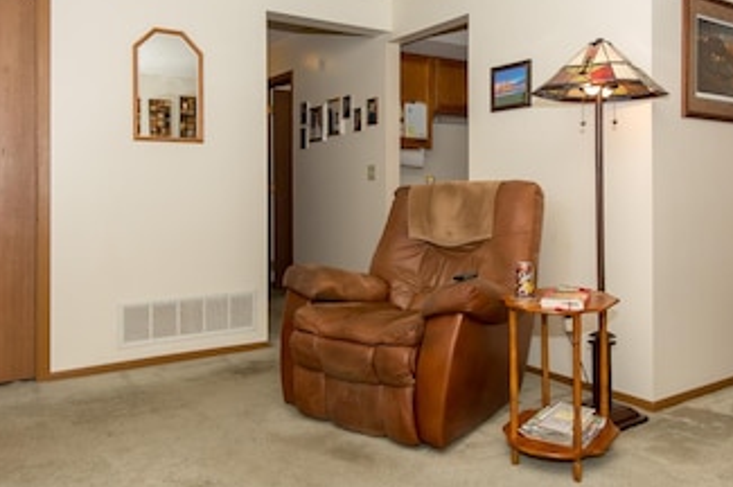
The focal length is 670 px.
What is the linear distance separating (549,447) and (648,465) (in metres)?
0.39

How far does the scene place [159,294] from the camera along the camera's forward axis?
3.97 meters

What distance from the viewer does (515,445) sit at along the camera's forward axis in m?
2.41

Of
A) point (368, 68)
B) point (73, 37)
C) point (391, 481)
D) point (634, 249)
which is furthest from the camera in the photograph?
point (368, 68)

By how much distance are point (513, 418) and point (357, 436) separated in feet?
2.21

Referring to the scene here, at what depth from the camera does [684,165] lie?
121 inches

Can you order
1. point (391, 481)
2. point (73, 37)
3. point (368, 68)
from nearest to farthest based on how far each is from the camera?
1. point (391, 481)
2. point (73, 37)
3. point (368, 68)

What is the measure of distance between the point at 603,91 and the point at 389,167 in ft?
7.43

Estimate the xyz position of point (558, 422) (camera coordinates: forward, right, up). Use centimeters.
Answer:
(251, 72, -66)

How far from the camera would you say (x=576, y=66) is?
2.66 metres

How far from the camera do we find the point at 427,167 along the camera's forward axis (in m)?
5.59

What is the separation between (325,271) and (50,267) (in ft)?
5.22

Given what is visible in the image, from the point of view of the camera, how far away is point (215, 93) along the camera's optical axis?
4.06 meters

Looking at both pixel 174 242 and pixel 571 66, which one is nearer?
pixel 571 66

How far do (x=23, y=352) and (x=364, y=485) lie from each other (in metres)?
2.23

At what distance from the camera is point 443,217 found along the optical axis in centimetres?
315

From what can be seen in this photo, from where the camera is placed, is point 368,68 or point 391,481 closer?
point 391,481

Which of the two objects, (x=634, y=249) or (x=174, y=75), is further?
(x=174, y=75)

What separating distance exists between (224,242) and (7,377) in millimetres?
1329

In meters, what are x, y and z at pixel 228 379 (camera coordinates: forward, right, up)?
(3.64, -0.72, -0.71)

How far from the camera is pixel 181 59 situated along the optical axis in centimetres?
392

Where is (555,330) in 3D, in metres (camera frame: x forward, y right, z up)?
(3.47, 0.99, -0.44)

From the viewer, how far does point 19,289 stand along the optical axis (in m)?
3.60
